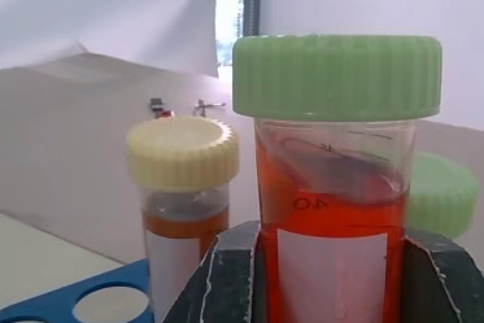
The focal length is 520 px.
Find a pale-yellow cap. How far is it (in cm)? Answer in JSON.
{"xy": [181, 153], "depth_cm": 13.8}
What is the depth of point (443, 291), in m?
0.070
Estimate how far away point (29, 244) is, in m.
0.314
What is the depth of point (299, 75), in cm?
7.2
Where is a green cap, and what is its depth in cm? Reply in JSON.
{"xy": [290, 78], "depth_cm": 7.3}
